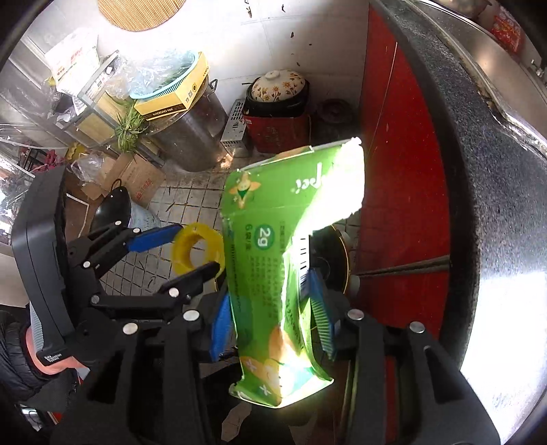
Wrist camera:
Operator: please estimate depth for the spot at (397, 194)
Report lengths in cm.
Robot: around 32.5 centimeters
Operator: What's the distance to the spot at (344, 100) from the camera position (cm)?
Robot: around 79.3 centimeters
Operator: how far away is the crumpled green carton located at (284, 274) from the camera in this shot
Report lengths in cm.
Robot: around 9.0 centimeters
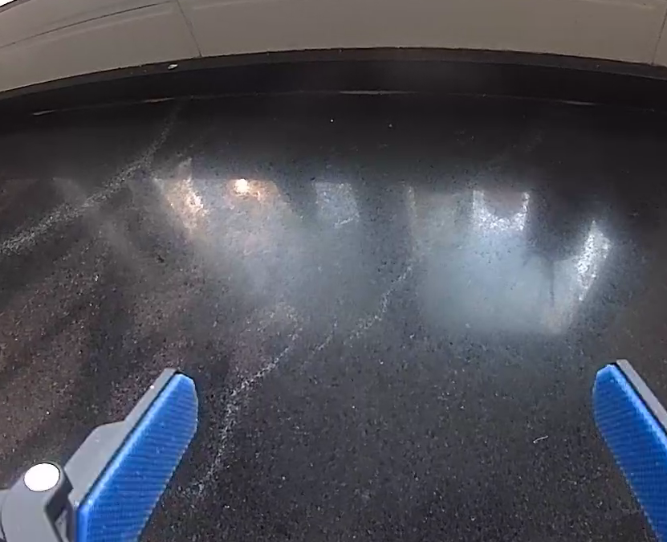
Operator: please estimate depth for the spot at (540, 246)
Report lengths in cm.
Robot: around 34.0 centimeters
Operator: What's the distance to the spot at (305, 95) from the camera position (cm)?
Robot: around 46.8 centimeters
Operator: how far away is the spot at (181, 175) from the camera in this shot
Report lengths in cm.
Robot: around 45.2 centimeters
